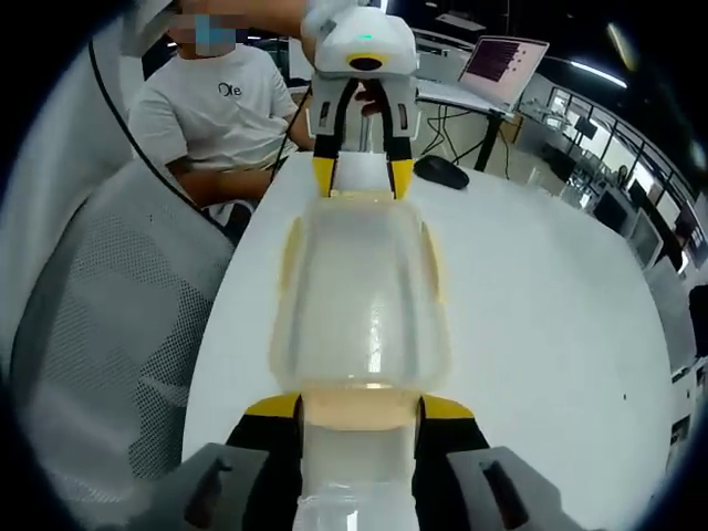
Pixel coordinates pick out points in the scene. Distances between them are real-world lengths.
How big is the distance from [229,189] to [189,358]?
40.7 cm

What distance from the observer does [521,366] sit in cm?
18.5

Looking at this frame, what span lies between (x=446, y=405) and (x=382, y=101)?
0.795 feet

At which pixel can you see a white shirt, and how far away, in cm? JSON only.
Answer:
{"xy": [227, 111], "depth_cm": 42.1}

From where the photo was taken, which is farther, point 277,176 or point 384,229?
point 277,176

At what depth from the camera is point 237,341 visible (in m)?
0.19

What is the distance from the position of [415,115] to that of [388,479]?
309 millimetres

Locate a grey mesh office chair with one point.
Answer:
[111,321]

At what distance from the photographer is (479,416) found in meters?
0.16

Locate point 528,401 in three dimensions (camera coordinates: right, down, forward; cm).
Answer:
(17.3, 11.9, 16.4)

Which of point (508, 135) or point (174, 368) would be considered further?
point (508, 135)

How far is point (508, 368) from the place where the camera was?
185mm

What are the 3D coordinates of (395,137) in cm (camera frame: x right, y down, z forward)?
(3.7, -13.4, 18.3)

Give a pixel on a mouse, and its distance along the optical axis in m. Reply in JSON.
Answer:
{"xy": [443, 169], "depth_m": 0.345}

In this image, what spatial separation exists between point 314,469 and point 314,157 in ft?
0.89

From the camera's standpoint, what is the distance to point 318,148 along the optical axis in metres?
0.19

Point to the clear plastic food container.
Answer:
(360, 293)

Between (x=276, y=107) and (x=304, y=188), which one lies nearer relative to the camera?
(x=304, y=188)

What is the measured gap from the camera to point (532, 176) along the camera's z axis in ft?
7.42

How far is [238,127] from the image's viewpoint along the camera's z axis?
47.5 centimetres

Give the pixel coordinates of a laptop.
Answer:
(503,61)

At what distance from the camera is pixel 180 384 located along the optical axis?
0.17 meters
